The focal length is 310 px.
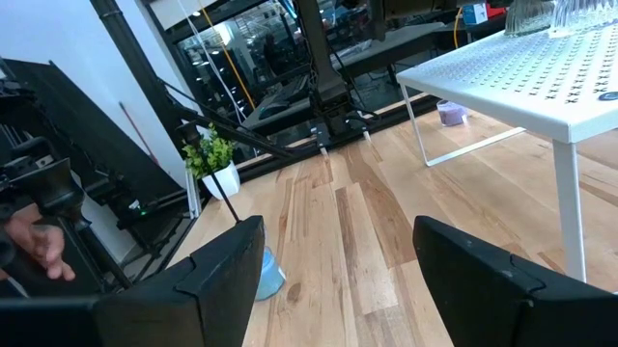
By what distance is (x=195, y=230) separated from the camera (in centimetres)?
65.7

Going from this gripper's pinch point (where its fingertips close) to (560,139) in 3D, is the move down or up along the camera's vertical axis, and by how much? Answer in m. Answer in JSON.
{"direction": "up", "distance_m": 0.038}

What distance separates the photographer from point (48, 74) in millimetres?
2208

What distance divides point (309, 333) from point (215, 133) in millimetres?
538

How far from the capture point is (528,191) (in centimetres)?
36.1

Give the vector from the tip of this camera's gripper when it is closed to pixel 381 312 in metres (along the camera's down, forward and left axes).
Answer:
(0.111, 0.181, -0.052)

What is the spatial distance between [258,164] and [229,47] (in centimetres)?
253.4

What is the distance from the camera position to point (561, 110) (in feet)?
0.585

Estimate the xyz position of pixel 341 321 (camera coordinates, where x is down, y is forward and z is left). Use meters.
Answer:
(0.142, 0.300, -0.025)

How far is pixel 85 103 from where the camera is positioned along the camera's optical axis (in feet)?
7.781

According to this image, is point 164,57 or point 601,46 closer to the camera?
point 601,46

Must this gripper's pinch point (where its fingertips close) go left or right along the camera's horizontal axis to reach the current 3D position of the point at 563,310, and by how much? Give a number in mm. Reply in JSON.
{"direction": "right", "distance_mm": 30}

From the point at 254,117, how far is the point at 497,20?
1.808 metres

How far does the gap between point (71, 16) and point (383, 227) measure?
125.15 inches

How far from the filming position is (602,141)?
15.35 inches

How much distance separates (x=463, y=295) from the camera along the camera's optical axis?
7.8 cm

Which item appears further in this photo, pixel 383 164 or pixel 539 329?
pixel 383 164

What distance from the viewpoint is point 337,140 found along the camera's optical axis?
2.445 feet

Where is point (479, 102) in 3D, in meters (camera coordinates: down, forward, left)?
(-0.057, 0.249, -0.131)

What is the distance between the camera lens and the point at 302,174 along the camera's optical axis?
0.682 meters

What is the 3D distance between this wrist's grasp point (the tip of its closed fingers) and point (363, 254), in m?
0.282

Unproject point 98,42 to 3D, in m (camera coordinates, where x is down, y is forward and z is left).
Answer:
(-1.101, 2.604, 1.824)

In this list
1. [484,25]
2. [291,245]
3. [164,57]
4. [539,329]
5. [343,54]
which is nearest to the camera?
[539,329]

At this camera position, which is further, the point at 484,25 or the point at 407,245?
the point at 484,25

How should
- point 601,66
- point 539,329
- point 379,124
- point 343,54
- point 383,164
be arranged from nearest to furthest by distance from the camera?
point 539,329 < point 601,66 < point 383,164 < point 379,124 < point 343,54

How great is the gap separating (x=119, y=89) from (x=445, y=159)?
3031 millimetres

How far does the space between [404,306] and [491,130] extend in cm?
37.9
